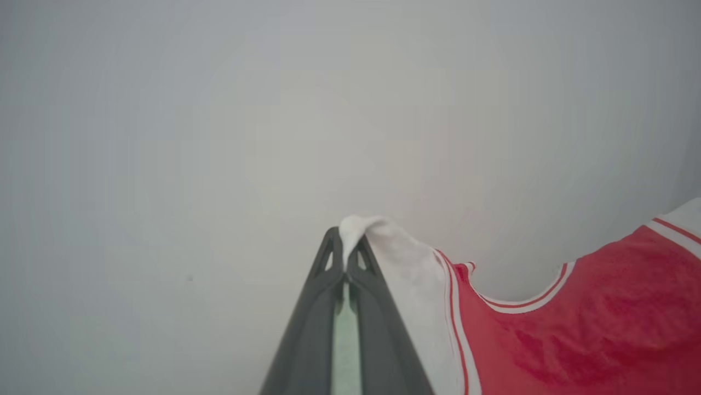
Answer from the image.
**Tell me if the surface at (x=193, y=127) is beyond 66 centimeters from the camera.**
No.

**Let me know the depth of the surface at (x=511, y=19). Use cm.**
About 35.3 centimeters.

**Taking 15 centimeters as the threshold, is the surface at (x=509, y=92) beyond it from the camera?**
Yes.

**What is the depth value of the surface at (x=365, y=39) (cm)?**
Around 33.8 centimeters.

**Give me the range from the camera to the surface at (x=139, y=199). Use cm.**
Somewhere near 28.8 centimeters.

